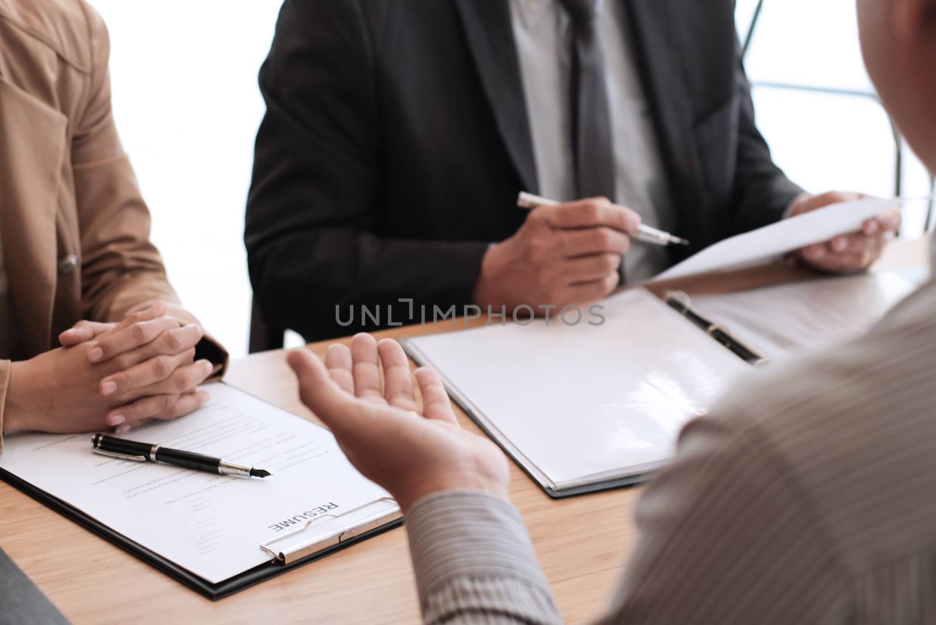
> The open black folder seen at (633, 371) is how far from the silver pen seen at (639, 236), in centimetres?
16.1
> So how far away from us is the silver pen seen at (639, 236) in this picture, in centimetres?
114.4
> The black fountain pen seen at (169, 456) vs point (68, 256): is the first one farther from the camera? (yes/no)
No.
> Tell me which of the open black folder seen at (633, 371) and point (928, 47) sits nearer to the lens.
point (928, 47)
> How much distance separates the camera from point (131, 472), in centimetres?
89.9
> I'd like to know the distance between point (850, 515) and the black fountain pen seen at (169, 456). Answer in centimetres.
47.6
